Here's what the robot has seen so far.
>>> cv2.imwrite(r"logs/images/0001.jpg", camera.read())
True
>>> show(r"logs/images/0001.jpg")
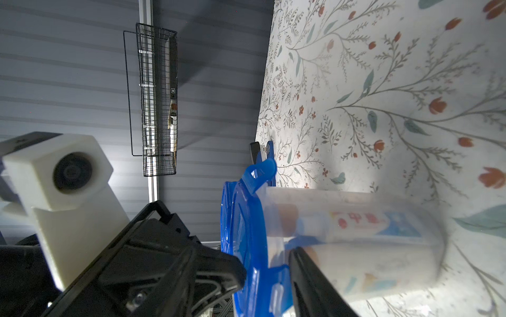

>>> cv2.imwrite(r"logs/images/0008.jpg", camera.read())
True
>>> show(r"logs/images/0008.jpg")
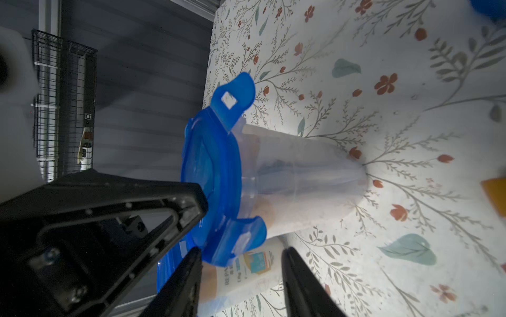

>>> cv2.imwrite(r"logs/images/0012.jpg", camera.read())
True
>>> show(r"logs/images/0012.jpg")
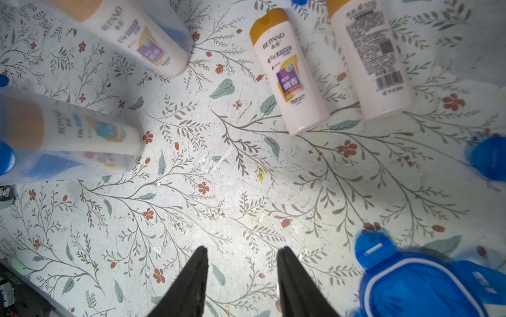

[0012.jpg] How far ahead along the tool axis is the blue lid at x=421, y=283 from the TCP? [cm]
3.0
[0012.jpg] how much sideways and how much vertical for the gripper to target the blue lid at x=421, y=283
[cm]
right by 15.2 and down by 7.2
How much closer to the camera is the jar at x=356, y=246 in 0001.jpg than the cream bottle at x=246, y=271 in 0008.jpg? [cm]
7.8
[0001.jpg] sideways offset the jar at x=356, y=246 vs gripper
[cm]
right by 7.1
